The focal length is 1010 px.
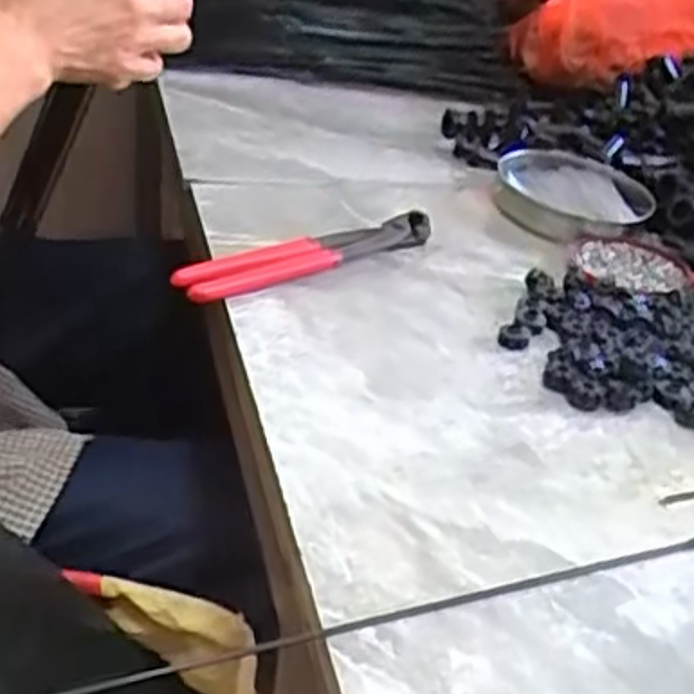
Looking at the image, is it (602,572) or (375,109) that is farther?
(375,109)

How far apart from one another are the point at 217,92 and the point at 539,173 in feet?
1.096

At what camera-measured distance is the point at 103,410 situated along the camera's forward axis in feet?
2.967

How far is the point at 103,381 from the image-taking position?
888 millimetres

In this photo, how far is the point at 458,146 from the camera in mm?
905

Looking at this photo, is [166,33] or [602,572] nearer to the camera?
[602,572]

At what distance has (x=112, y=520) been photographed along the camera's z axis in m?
0.687

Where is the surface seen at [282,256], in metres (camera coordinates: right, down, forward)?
(-0.043, -0.059, 0.659)

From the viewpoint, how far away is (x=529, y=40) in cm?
108.7

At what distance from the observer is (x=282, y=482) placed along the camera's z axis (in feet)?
1.589

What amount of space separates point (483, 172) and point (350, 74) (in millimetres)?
259

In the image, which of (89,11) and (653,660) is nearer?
(653,660)

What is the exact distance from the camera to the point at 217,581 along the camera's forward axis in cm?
69.2

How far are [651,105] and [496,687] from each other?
2.179 feet

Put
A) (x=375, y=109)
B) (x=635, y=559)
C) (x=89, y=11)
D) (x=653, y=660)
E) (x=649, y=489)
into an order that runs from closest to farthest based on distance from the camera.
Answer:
(x=653, y=660)
(x=635, y=559)
(x=649, y=489)
(x=89, y=11)
(x=375, y=109)

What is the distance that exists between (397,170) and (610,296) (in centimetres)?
25.4

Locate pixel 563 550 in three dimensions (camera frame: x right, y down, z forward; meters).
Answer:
(0.097, 0.092, 0.467)

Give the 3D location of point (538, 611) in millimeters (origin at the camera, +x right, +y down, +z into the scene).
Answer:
(80, 111, 434)

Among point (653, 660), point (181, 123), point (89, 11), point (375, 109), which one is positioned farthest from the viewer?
point (375, 109)

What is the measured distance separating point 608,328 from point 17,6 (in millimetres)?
401

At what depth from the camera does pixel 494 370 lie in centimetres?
59.4

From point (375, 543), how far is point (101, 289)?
464 mm

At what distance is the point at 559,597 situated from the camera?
44.1 cm
